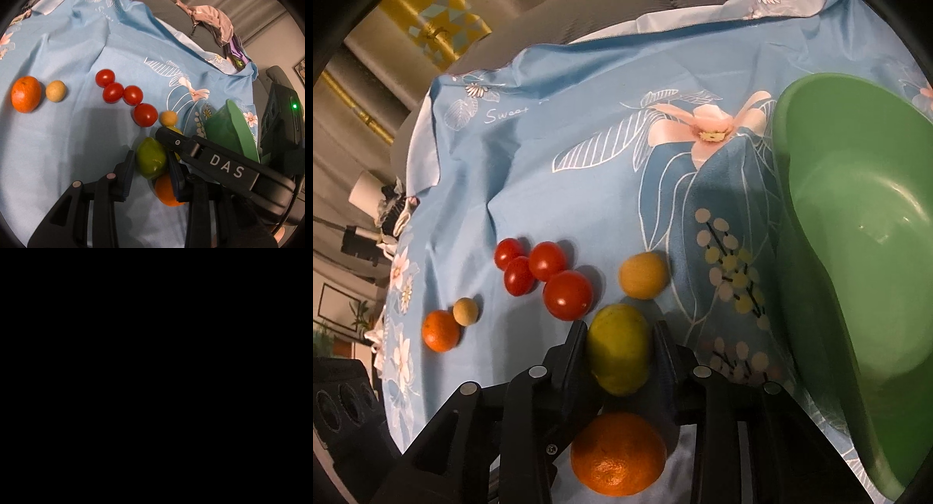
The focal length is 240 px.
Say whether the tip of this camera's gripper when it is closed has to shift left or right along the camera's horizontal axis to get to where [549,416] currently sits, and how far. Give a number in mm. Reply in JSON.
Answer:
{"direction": "left", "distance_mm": 24}

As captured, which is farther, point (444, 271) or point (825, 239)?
point (444, 271)

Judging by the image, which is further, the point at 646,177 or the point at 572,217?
the point at 572,217

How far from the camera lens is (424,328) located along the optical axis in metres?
0.165

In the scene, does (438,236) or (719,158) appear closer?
(719,158)

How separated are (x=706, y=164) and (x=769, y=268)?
0.205ft

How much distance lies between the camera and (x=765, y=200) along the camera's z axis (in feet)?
0.374

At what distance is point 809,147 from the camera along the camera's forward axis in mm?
88

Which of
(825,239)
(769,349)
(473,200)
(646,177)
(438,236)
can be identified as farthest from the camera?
(438,236)

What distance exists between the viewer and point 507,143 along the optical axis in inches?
10.44

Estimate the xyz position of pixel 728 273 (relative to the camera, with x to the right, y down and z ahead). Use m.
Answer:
(0.043, 0.003, 0.091)

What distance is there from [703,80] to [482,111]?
0.397 metres

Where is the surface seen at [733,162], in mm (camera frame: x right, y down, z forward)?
(59, -55, 109)

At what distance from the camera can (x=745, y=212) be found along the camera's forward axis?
4.29 inches

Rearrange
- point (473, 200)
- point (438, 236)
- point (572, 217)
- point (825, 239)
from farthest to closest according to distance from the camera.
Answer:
point (438, 236)
point (473, 200)
point (572, 217)
point (825, 239)

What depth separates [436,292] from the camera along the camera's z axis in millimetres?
205

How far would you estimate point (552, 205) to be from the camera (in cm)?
18.0

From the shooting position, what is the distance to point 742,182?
11.1 centimetres

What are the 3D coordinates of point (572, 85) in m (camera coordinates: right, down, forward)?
(-0.088, -0.317, 0.325)

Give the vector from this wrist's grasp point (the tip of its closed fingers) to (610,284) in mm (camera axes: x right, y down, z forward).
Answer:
(-9, -25, 19)

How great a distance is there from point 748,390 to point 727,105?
218mm

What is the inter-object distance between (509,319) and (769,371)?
0.174 meters

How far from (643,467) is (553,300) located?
0.329 feet

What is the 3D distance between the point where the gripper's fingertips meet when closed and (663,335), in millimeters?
34

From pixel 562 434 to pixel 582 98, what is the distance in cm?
35.9

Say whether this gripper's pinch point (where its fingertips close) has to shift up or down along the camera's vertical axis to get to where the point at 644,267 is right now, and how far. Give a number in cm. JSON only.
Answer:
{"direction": "up", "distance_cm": 3.6}

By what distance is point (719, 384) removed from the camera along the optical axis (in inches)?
2.69
